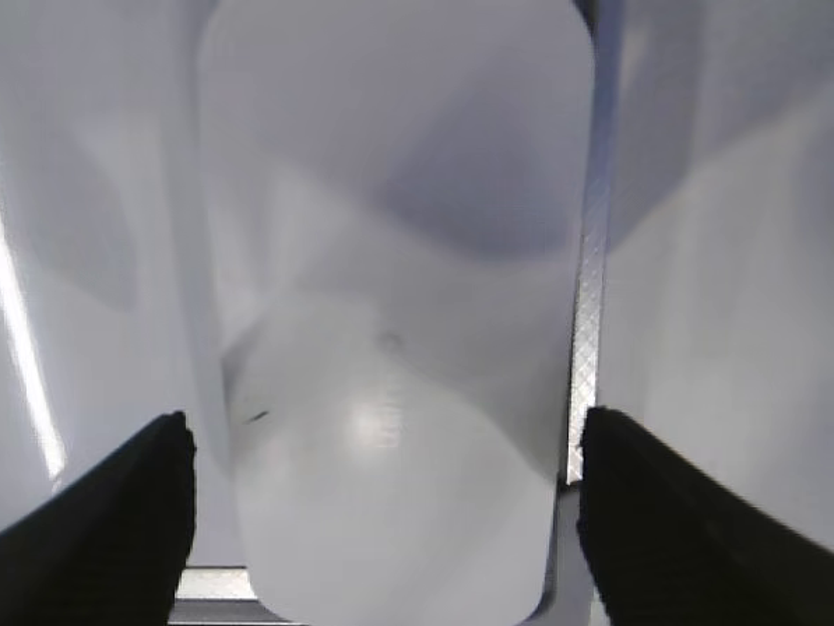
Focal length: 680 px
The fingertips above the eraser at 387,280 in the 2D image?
no

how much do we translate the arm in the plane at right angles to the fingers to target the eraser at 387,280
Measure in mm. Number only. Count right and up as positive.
+1, +26

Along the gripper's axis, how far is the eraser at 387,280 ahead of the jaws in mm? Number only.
18

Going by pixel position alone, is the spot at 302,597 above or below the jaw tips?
below

